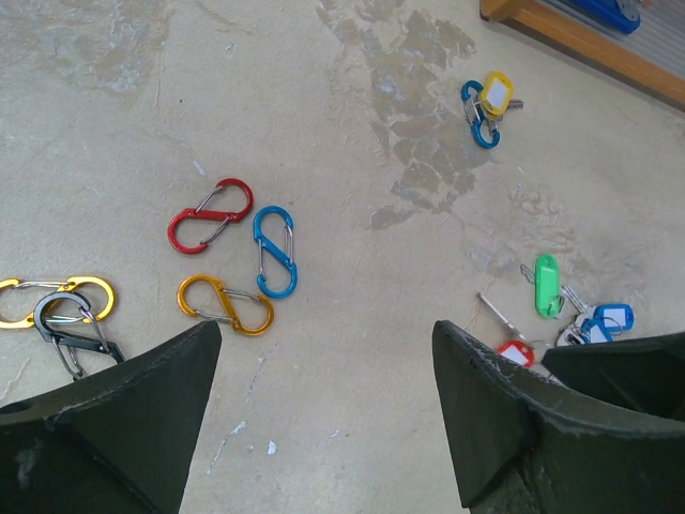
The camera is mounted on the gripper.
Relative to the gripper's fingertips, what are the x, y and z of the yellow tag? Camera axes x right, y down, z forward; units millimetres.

(120, -151, 160)

